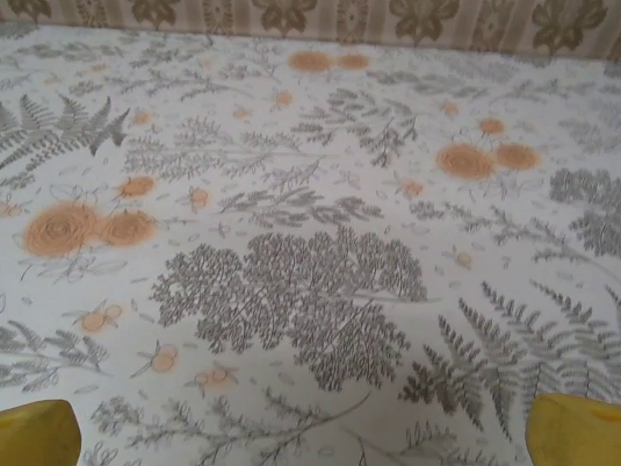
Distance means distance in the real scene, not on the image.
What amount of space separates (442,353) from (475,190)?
134 mm

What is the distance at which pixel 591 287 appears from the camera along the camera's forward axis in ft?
0.88

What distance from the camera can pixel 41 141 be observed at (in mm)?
341

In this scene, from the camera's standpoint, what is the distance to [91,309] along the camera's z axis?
24.5 cm

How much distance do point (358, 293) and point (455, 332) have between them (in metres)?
0.06

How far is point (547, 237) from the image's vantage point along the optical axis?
0.29 meters

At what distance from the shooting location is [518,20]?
1.530ft

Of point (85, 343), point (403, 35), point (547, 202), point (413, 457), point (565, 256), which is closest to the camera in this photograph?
point (413, 457)

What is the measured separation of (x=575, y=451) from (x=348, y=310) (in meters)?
0.17

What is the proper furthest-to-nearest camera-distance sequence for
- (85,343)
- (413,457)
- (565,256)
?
(565,256) > (85,343) > (413,457)

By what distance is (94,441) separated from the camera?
0.20 metres

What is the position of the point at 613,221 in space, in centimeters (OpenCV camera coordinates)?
(20.1, -0.8, 30.4)

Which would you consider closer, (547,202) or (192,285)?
(192,285)

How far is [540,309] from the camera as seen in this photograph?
0.839 ft

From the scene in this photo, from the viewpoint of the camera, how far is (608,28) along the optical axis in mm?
464

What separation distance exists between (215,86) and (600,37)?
39.3cm

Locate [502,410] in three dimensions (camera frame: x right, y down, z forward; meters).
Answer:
(0.092, 0.085, 0.217)

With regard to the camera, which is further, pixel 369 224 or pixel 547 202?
pixel 547 202

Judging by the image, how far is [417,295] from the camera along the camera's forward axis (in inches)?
10.21

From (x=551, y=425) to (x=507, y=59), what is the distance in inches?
17.21

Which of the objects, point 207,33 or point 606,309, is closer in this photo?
point 606,309

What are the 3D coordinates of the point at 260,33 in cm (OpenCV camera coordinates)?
(-5.5, -21.7, 49.6)

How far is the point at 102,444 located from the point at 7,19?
1.716 feet
